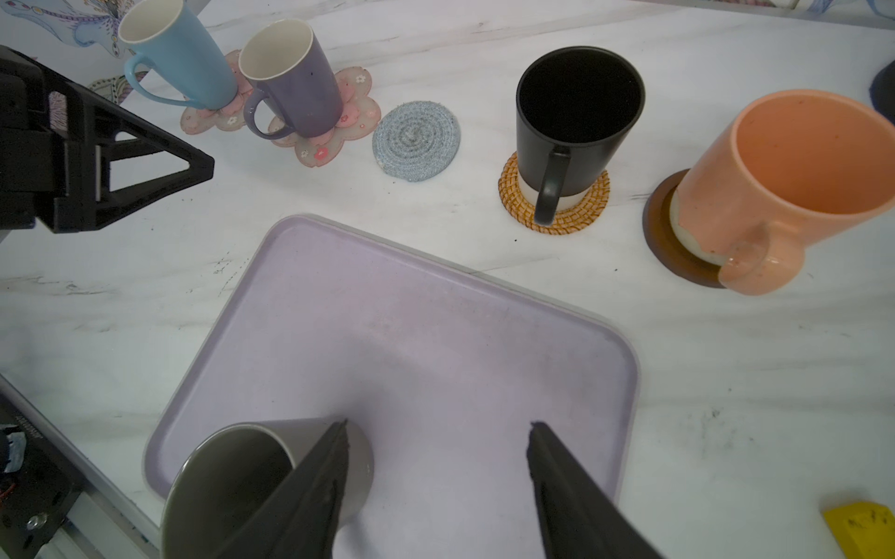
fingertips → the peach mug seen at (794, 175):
33 cm
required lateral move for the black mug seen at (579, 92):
Right
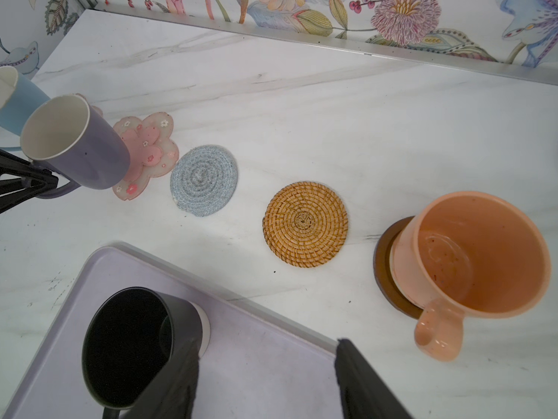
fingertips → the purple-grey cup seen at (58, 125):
39 cm
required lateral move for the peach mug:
Right
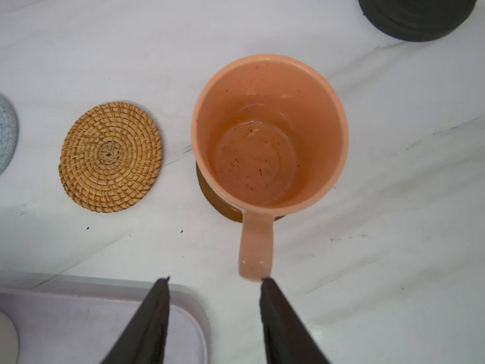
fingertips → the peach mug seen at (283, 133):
16 cm
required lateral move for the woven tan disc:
Left
